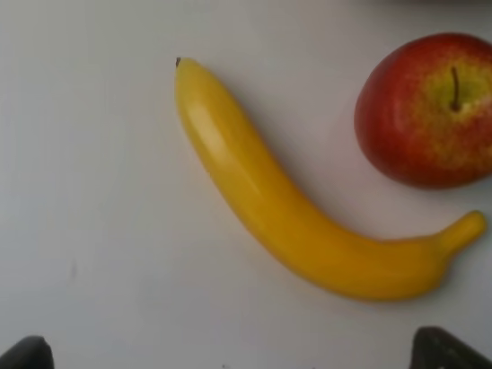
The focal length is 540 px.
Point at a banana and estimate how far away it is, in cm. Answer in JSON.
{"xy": [358, 267], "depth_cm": 28.2}
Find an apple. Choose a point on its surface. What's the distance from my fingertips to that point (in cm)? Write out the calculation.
Where the fingertips would meet: pixel (230, 350), depth ≈ 12.4 cm
Apple: pixel (426, 120), depth ≈ 25.9 cm
Ahead = object depth − fingertip depth = 25.9 − 12.4 = 13.5 cm
Right of the fingertips ≈ 9.6 cm
Down from the fingertips ≈ -7.6 cm
Straight-line distance = √(ahead² + right² + down²) = √(13.5² + 9.6² + (-7.6)²) = 18.2 cm
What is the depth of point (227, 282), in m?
0.316
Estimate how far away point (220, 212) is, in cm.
31.7
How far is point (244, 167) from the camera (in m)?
0.281
